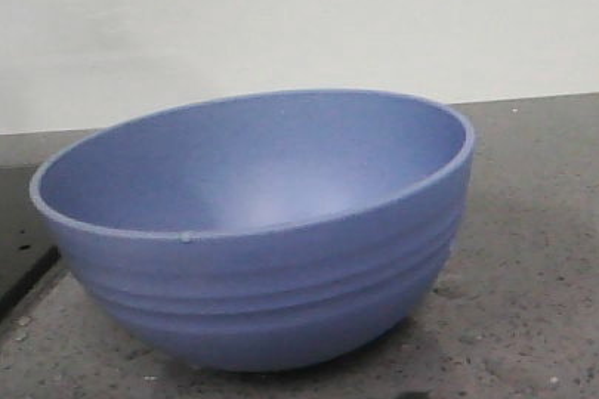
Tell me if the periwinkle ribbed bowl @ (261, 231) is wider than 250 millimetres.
No
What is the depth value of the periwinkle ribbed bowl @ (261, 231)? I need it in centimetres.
18.9 centimetres
